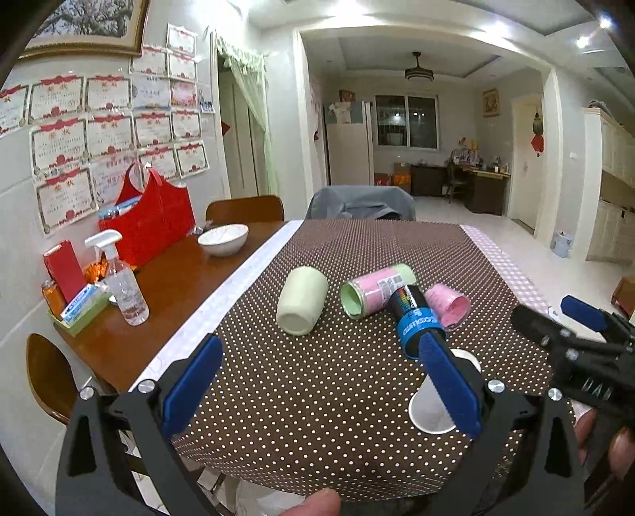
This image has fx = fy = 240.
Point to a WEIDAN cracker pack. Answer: There isn't a WEIDAN cracker pack in this view.
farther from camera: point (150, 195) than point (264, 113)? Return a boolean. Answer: false
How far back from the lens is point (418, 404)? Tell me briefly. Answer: 8.9 in from the camera.
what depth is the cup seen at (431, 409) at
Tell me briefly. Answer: 8.1 in from the camera.
